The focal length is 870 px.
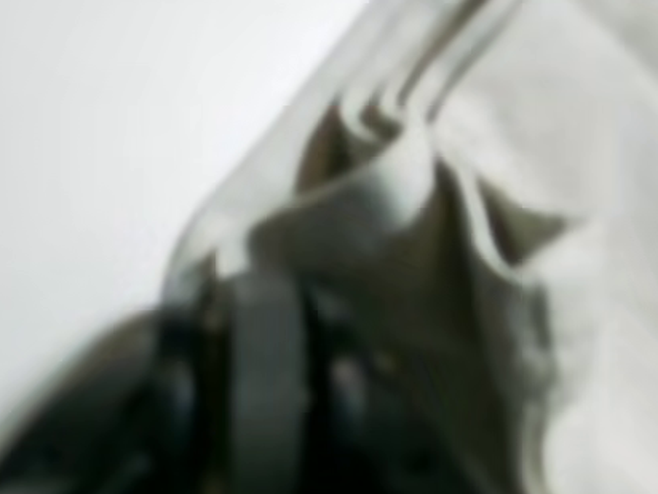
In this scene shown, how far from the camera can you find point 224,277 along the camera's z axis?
0.367ft

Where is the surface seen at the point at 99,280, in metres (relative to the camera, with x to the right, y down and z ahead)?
(-0.030, 0.004, 0.111)

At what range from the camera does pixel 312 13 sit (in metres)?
0.125

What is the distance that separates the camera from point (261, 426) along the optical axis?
0.093 meters

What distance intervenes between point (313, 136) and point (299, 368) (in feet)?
0.120

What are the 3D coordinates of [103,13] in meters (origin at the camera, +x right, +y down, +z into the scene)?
(-0.030, -0.030, 0.117)

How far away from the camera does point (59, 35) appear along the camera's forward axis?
11.5cm

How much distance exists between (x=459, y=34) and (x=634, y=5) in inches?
1.18

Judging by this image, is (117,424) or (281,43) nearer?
(117,424)

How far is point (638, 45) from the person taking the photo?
0.138m

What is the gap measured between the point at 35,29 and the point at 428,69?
52 millimetres

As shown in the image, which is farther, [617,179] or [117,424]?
[617,179]

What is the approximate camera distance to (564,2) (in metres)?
0.134

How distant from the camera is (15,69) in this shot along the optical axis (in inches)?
4.41

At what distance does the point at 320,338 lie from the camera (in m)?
0.100

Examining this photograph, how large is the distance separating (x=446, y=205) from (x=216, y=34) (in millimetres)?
38

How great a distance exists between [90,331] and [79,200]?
0.67 inches

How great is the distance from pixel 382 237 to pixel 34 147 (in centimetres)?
4.6

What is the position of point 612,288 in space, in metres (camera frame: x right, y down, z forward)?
(0.040, 0.006, 0.129)

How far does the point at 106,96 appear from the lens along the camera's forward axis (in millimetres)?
115
